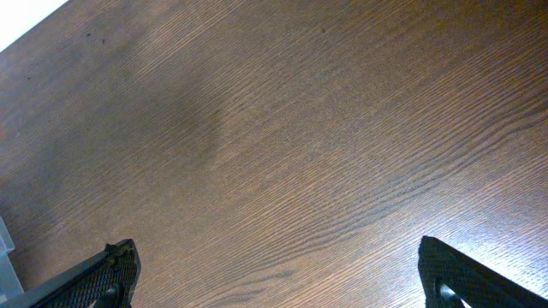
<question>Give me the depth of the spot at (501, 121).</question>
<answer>0.260 m</answer>
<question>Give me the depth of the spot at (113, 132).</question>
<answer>0.325 m</answer>
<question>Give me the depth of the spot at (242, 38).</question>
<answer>0.309 m</answer>
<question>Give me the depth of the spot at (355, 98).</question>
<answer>0.284 m</answer>
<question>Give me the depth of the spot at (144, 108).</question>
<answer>0.321 m</answer>
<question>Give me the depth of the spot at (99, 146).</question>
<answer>0.326 m</answer>
